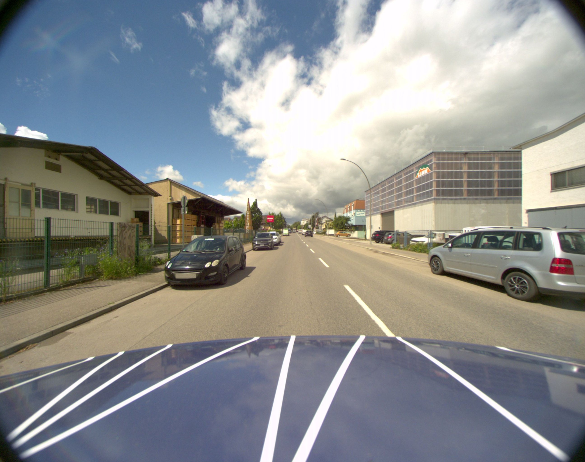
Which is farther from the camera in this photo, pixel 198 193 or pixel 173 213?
pixel 198 193

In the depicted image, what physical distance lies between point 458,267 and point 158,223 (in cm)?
2649

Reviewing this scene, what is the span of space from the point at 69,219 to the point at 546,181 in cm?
3591

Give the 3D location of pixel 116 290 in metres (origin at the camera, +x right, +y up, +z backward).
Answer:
(-4.83, -1.57, -5.60)

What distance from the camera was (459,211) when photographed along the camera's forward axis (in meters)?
27.8

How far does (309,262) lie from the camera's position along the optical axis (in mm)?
11010

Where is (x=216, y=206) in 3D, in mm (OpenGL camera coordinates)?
(-12142, 4283, -32227)

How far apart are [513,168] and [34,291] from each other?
152 feet

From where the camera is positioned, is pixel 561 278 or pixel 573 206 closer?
pixel 561 278

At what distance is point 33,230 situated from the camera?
11906 mm

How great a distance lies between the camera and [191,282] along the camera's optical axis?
17.7ft

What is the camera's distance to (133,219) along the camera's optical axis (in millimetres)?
18331

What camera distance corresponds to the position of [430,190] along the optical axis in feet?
94.4

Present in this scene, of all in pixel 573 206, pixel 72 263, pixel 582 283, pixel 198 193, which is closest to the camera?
pixel 582 283

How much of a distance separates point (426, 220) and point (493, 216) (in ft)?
26.4

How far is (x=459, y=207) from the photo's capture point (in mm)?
27783

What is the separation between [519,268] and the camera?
177 inches

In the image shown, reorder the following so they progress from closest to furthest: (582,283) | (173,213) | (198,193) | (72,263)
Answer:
(582,283), (72,263), (173,213), (198,193)

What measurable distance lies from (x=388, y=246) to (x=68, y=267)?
22.2 m

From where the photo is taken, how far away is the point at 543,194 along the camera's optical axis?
16.9 m

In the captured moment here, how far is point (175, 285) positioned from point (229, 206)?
3330 cm

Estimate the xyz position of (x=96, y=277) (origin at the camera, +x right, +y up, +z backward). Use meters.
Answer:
(-6.17, -1.38, -6.44)
